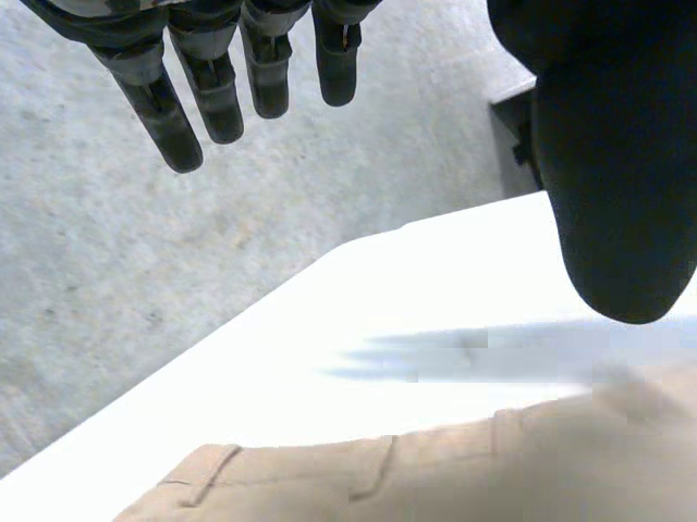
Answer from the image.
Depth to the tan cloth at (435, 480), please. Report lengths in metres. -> 0.227 m.
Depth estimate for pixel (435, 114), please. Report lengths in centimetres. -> 131.8 cm.
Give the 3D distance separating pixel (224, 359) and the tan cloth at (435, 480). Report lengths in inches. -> 15.5 in.
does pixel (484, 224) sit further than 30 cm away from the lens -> Yes.
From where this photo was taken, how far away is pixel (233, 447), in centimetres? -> 33.6 cm.
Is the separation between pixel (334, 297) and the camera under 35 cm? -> No.
